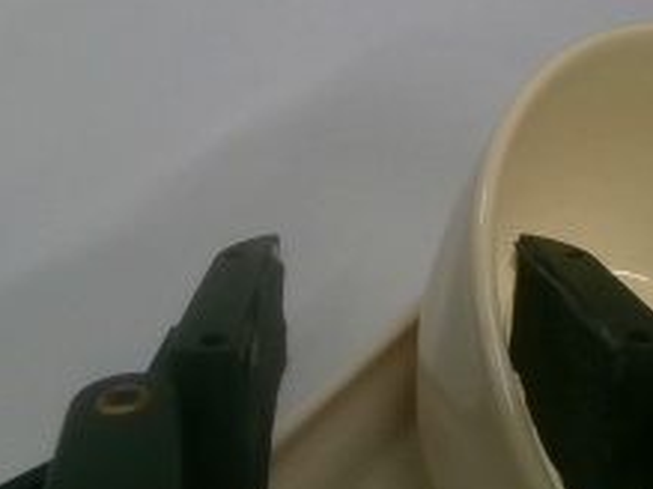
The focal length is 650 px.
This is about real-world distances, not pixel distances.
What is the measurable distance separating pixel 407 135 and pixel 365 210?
0.027m

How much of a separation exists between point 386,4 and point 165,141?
0.082 meters

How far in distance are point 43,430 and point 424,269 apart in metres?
0.086

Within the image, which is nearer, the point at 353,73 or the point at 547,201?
the point at 547,201

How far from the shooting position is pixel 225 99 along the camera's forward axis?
0.158m

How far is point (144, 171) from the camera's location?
143 mm

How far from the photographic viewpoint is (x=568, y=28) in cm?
20.9

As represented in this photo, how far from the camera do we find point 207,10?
0.169 m

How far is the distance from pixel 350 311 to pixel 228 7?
0.088 m

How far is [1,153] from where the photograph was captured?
13.6 centimetres

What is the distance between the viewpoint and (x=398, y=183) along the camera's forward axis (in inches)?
6.37

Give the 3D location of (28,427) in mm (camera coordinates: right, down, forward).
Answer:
(-53, 33, 115)

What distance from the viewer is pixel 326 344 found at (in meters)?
0.137

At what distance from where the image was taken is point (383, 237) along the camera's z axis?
153 millimetres

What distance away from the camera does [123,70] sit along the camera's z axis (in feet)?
0.504

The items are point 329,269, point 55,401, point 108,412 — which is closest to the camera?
point 108,412

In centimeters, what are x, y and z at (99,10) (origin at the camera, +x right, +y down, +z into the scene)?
(-5.5, -5.7, 15.9)

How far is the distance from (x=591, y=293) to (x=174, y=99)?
0.361 ft

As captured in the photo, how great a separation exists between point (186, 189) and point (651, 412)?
105mm

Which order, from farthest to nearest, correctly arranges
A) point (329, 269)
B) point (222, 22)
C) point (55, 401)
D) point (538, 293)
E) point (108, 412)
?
point (222, 22) > point (329, 269) > point (55, 401) > point (538, 293) > point (108, 412)

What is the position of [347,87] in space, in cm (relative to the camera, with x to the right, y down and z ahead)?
(0.6, -4.1, 17.1)

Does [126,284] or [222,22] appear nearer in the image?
[126,284]

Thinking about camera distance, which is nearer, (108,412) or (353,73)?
(108,412)
